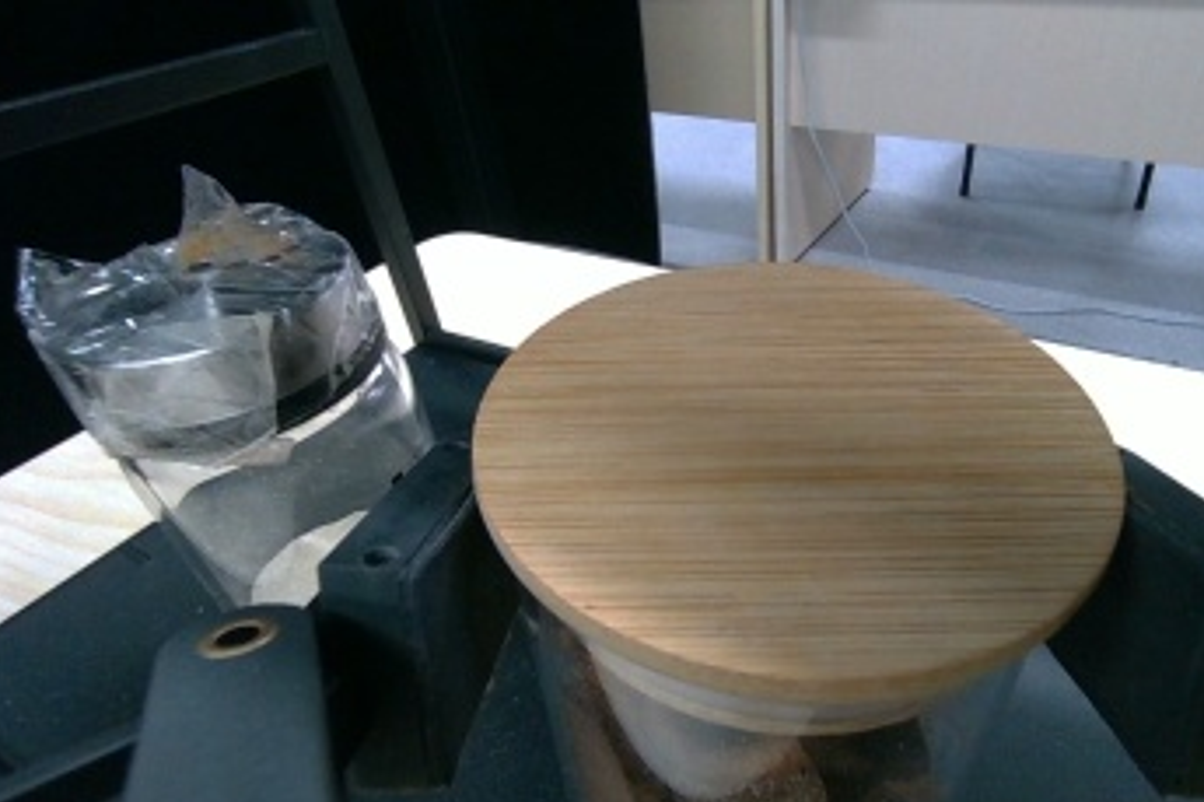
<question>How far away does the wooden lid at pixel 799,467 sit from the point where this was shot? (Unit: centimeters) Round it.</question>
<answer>6 centimeters</answer>
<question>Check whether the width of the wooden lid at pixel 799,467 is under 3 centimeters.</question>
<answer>No</answer>
